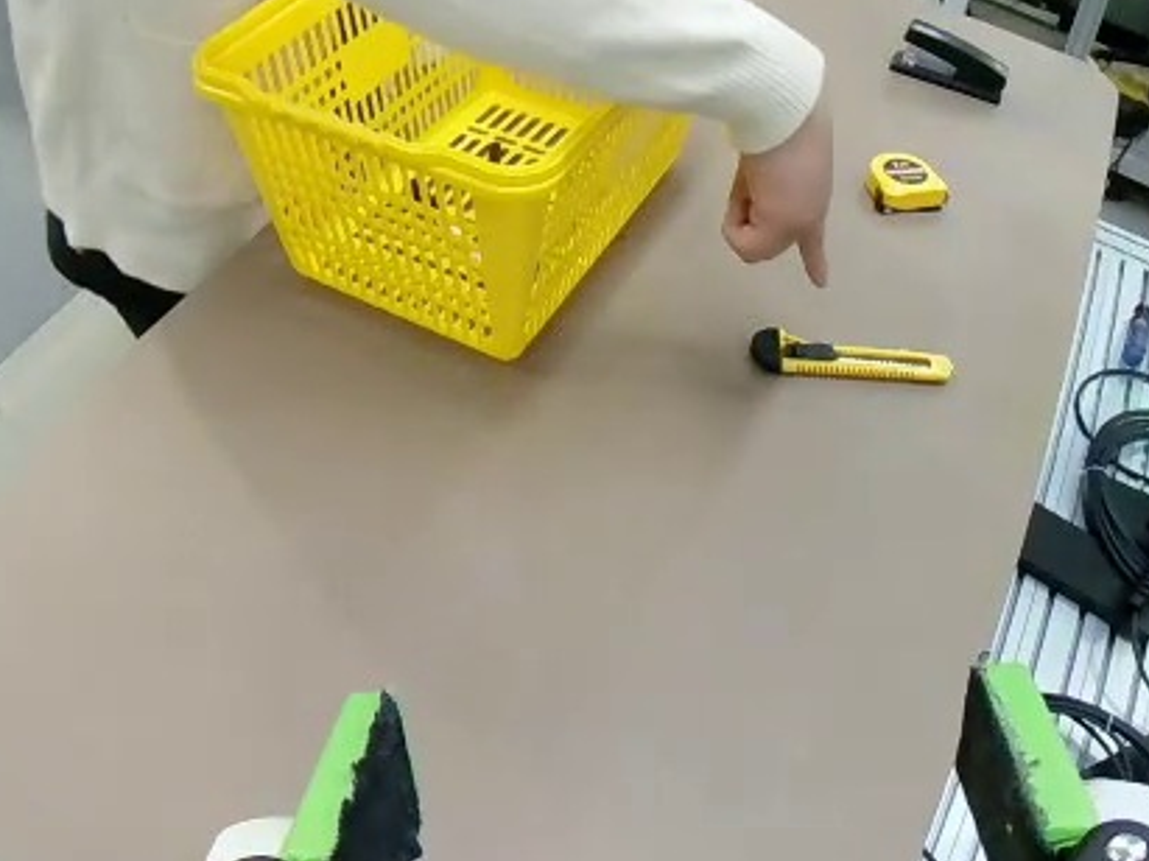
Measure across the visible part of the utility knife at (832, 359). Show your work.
True span ≈ 14.4 cm
Endpoints: (749, 346), (948, 379)
Span in the image = √((948 − 749)² + (379 − 346)²) = 202 px
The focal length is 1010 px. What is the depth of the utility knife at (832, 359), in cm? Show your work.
Depth = focal length × true span / span in the image = 1010 × 14.4 / 202 = 72.0 cm
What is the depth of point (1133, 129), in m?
2.378
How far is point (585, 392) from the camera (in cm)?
66.3
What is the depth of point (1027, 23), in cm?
290.3
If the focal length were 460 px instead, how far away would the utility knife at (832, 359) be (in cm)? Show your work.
Depth = focal length × true span / span in the image = 460 × 14.4 / 202 = 32.8 cm
